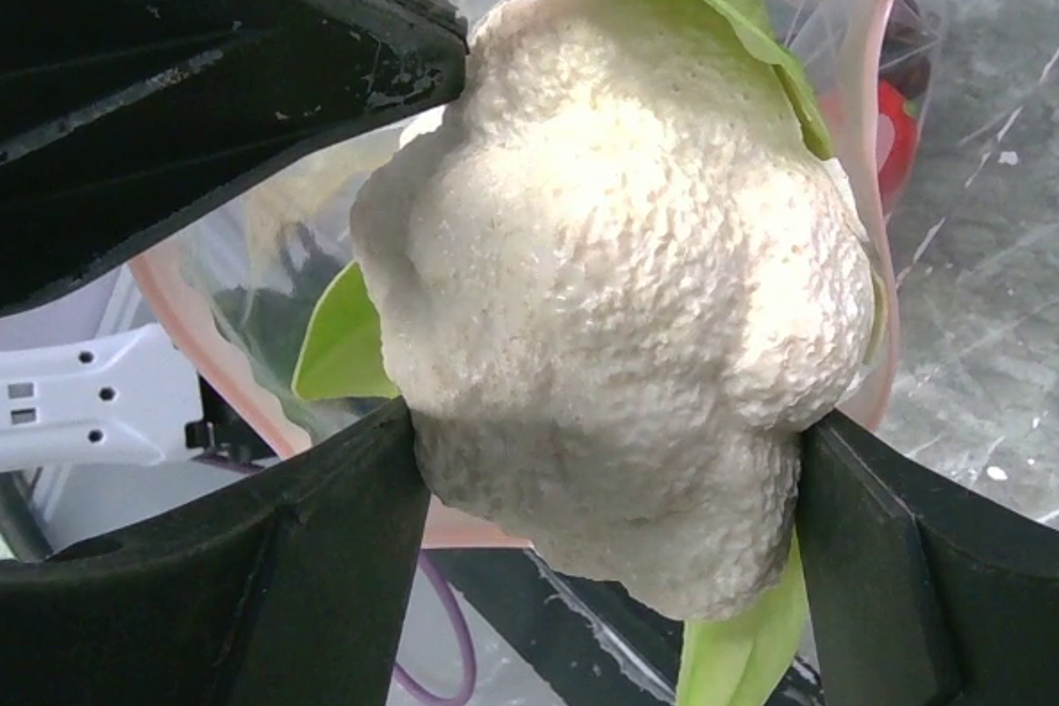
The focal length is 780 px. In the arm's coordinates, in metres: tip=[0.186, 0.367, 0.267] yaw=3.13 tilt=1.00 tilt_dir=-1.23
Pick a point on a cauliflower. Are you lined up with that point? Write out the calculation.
Cauliflower: at (625, 281)
Spot straight below the gripper: (616, 410)
Offset right in the image ~ 0.022 m
Offset up in the image ~ 0.021 m
Image right, in the arm's axes = (cos(yaw), sin(yaw)) = (cos(3.13), sin(3.13)) = (-1.000, 0.012)
Image up, in the arm's axes = (-sin(yaw), cos(yaw)) = (-0.012, -1.000)
Move = offset right * image right + offset up * image up = 0.022 * (-1.000, 0.012) + 0.021 * (-0.012, -1.000) = (-0.022, -0.021) m
New position = tip + move = (0.186, 0.367) + (-0.022, -0.021) = (0.164, 0.346) m
Length of the move = sqrt((-0.022)**2 + (-0.021)**2) = 0.030 m
Lined up (within 0.02 m)? 0.030 >= 0.02, so no
